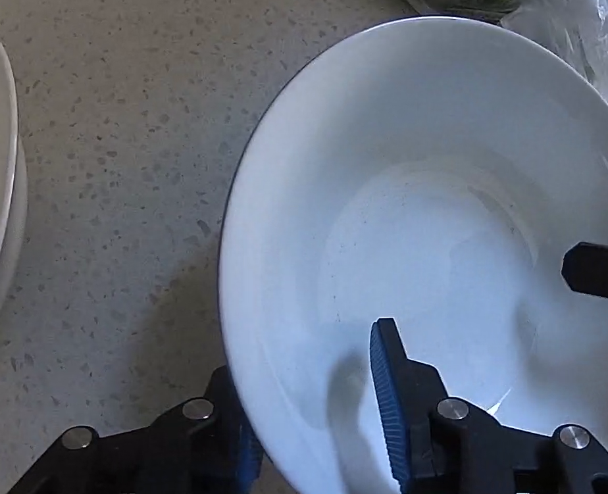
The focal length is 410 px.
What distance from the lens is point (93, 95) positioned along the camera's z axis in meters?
0.143

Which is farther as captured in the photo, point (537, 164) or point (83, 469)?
point (537, 164)

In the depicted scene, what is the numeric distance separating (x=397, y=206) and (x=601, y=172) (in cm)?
8.0

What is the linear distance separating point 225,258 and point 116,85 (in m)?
0.118

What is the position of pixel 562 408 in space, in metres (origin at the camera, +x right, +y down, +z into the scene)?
(0.087, 0.056, 0.109)

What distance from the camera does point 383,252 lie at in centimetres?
11.5

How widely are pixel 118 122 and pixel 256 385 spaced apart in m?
0.121

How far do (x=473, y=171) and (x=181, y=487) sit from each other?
0.122 metres

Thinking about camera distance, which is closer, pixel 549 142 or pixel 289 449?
pixel 289 449

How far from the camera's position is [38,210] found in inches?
5.14

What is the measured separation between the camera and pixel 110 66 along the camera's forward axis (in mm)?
146

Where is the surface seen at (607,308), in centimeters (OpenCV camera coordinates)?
(11.1, 2.4, 11.8)

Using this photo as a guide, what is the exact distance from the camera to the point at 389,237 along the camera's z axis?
117 mm

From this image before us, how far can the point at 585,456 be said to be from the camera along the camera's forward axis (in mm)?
51

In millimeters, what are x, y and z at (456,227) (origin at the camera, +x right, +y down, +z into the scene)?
(49, -6, 124)

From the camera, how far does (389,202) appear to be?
0.387 ft

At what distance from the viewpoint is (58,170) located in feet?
0.442

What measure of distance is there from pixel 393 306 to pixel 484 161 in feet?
0.191

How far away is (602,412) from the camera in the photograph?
0.103 meters

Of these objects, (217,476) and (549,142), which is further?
(549,142)

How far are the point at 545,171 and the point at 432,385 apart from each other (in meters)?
0.092
